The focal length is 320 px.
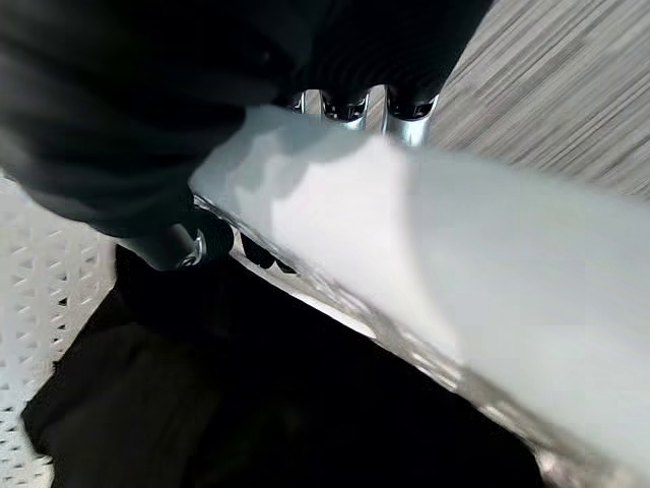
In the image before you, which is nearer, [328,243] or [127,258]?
[328,243]

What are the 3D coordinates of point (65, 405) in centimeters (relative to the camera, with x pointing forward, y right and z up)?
(17.2, -13.1, -7.8)

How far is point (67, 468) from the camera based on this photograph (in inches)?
7.48

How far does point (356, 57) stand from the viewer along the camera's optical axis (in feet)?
0.213

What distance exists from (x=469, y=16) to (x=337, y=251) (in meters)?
0.052

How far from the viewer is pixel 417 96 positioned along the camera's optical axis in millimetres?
82

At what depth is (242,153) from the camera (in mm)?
70

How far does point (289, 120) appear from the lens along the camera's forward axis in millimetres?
64

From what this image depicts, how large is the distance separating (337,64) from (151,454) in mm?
191

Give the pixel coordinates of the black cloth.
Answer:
[204,408]

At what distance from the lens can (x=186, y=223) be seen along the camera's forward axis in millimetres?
83

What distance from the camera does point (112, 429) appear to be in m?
0.170

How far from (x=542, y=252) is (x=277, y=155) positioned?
0.176 feet

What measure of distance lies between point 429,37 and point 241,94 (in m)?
0.040

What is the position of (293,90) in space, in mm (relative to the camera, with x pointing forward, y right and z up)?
(69, -4, 36)

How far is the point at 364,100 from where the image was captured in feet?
0.279
